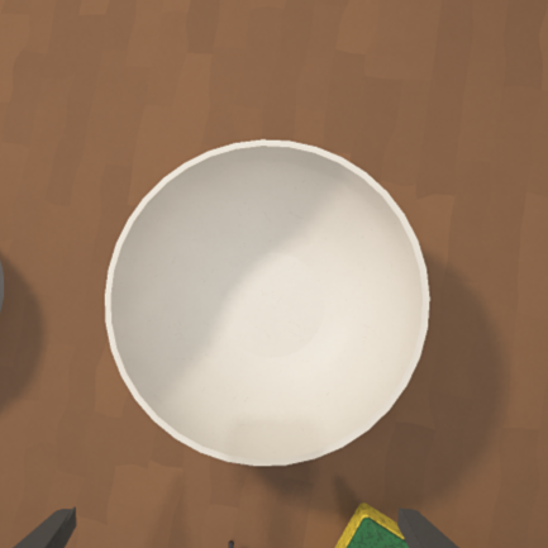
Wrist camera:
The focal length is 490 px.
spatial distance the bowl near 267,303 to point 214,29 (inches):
7.4
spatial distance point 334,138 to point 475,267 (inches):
4.6
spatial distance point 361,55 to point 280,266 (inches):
5.7
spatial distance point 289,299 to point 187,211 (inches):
3.1
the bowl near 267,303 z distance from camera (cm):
29.8
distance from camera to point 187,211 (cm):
28.1
